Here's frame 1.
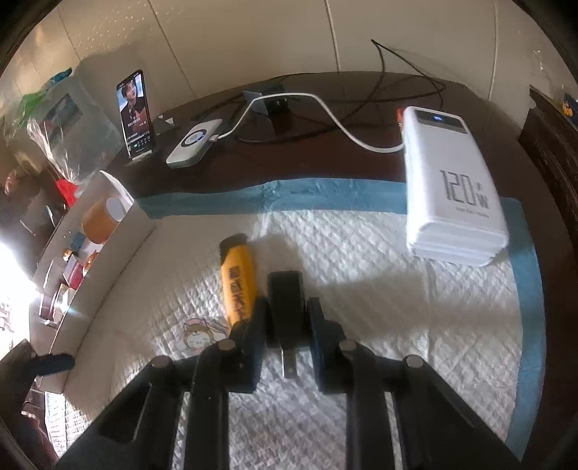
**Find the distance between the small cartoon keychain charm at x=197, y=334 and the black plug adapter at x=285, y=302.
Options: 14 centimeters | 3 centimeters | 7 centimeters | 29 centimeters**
7 centimeters

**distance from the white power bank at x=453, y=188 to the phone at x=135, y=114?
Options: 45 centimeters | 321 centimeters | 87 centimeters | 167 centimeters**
45 centimeters

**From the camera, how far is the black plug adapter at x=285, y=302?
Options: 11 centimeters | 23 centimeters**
11 centimeters

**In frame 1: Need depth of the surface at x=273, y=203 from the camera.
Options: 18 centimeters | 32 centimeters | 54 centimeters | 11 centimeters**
18 centimeters

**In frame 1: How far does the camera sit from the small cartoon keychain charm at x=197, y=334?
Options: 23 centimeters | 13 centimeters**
13 centimeters

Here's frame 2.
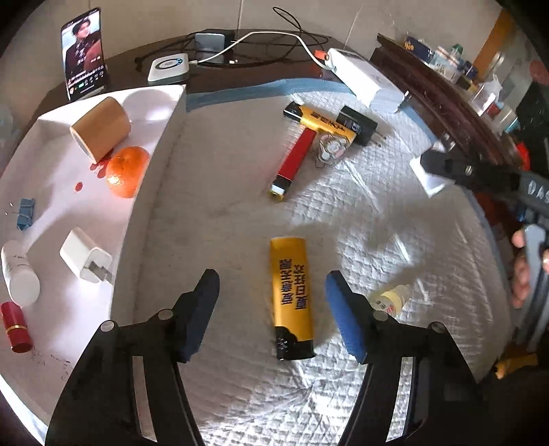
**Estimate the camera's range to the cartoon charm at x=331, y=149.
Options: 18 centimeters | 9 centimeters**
18 centimeters

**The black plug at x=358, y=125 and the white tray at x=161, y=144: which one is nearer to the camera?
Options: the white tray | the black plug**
the white tray

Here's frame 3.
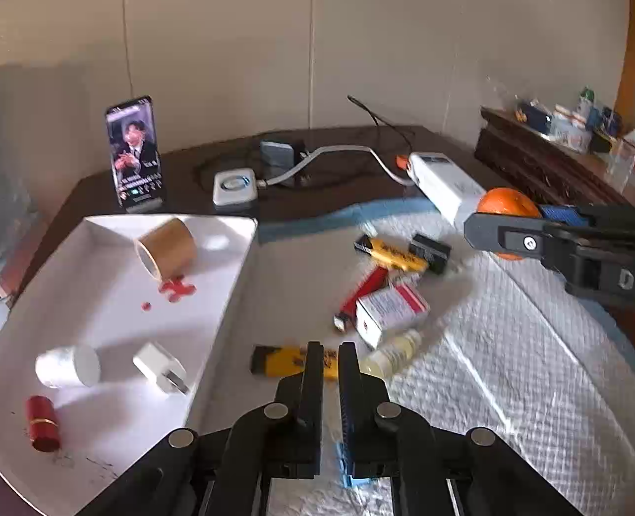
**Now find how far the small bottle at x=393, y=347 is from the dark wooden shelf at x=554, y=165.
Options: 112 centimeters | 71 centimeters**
71 centimeters

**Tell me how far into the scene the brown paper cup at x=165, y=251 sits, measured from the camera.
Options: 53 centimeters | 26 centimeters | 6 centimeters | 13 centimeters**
26 centimeters

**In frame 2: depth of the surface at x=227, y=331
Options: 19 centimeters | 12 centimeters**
12 centimeters

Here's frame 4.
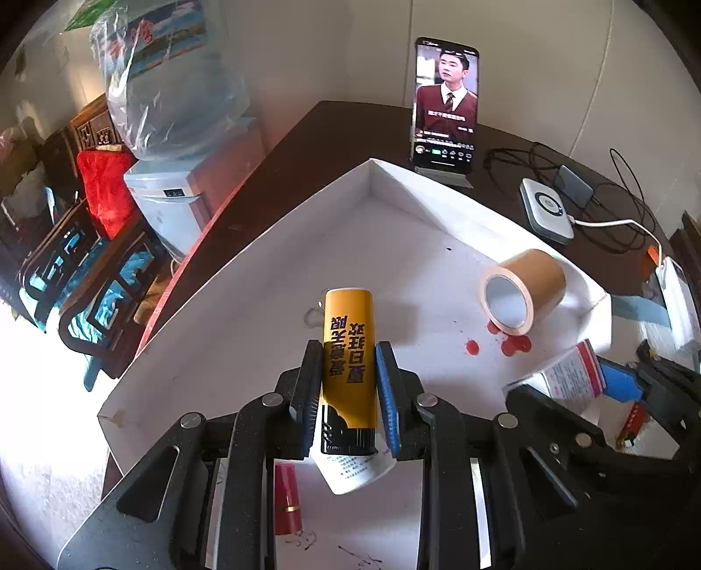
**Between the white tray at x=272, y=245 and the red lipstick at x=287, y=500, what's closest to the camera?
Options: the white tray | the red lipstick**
the red lipstick

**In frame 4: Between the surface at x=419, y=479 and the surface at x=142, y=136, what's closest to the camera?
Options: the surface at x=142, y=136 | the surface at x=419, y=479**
the surface at x=419, y=479

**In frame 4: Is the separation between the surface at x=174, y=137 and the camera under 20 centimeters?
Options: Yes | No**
No

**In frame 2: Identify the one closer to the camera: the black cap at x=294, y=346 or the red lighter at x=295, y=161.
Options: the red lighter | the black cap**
the black cap

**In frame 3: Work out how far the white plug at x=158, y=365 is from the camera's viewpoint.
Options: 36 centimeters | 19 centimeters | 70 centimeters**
19 centimeters

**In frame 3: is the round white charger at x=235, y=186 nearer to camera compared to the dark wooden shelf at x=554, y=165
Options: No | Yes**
Yes

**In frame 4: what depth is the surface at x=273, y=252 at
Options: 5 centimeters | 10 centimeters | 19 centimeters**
19 centimeters

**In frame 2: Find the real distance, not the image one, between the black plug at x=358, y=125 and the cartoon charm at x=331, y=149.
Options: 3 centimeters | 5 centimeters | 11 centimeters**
5 centimeters

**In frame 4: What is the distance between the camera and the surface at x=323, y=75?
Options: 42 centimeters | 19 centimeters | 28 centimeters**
42 centimeters

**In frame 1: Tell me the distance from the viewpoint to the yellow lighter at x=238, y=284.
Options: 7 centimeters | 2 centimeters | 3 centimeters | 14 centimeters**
14 centimeters

